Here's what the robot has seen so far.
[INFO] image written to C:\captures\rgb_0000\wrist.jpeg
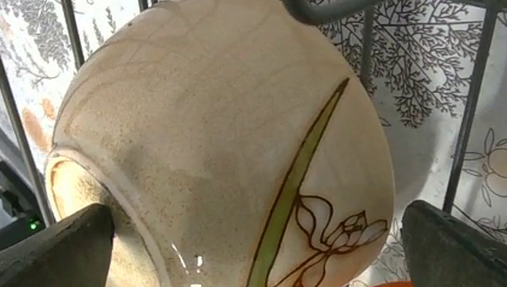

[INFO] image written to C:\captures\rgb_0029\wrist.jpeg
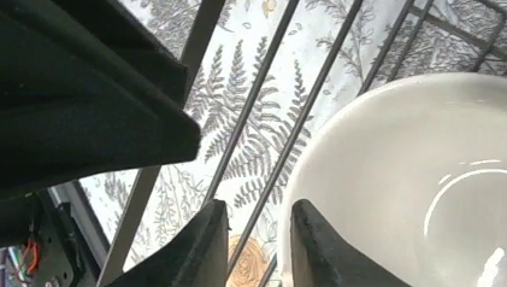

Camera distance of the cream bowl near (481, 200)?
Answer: 21 cm
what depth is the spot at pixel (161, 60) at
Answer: 16 cm
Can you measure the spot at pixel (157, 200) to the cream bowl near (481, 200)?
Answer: 24 cm
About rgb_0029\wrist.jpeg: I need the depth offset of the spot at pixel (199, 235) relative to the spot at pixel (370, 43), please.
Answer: -15 cm
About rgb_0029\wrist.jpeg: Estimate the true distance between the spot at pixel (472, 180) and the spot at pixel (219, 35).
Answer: 19 cm
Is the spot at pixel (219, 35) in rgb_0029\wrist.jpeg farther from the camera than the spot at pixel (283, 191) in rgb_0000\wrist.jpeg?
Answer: Yes
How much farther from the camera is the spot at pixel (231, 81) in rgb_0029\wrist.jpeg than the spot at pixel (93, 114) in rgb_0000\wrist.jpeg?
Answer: 20 cm
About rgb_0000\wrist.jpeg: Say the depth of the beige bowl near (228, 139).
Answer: 12 cm
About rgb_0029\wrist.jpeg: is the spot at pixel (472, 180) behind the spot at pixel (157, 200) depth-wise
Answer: No
